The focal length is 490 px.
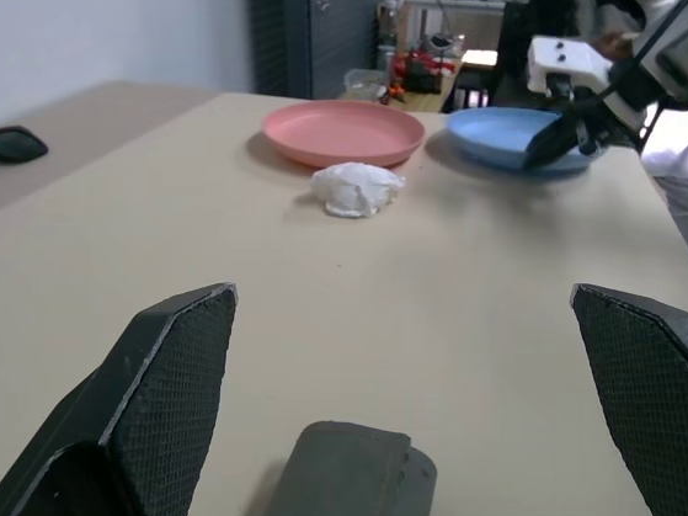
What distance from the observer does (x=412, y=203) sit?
454 mm

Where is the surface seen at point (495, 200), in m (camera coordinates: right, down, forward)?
(0.146, -0.056, 0.465)

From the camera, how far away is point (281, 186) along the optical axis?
0.480m

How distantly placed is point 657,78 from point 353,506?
1.317ft

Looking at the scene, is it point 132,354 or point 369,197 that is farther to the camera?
point 369,197

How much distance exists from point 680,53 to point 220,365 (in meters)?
0.430

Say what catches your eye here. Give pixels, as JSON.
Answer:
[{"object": "blue plate", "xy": [516, 136]}]

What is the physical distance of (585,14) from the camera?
1129 mm

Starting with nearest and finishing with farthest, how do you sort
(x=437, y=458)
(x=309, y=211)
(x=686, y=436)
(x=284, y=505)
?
(x=686, y=436), (x=284, y=505), (x=437, y=458), (x=309, y=211)

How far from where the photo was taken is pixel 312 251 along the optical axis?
0.381 meters

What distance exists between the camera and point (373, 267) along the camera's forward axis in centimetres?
36.5

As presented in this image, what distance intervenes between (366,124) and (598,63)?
287 mm

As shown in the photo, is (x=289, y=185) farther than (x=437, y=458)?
Yes

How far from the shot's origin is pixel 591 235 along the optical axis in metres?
0.413

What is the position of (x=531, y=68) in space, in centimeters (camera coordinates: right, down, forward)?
(15.9, -16.2, 40.6)

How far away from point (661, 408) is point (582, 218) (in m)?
0.409

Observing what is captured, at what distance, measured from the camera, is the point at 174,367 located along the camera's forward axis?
7.3 centimetres

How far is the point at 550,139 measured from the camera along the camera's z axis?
0.456 metres
